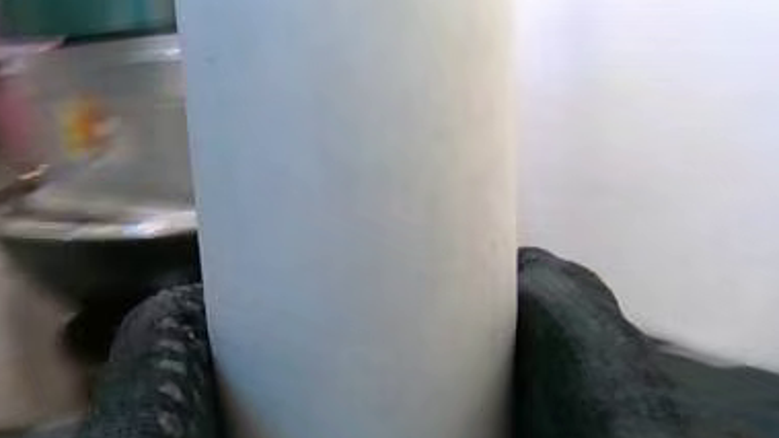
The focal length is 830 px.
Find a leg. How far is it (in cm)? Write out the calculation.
Location: (348, 231)
Opposite edges: (203, 285), (513, 277)
Size in pixels = sqrt((513 - 203)^2 + (285 - 277)^2) = 310 px
True size: about 2.9 cm
Depth = focal length * true size / size in pixels = 830 * 2.9 / 310 = 7.8 cm
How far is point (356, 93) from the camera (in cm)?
6.8
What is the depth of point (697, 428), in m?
0.06
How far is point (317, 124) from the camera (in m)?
0.07
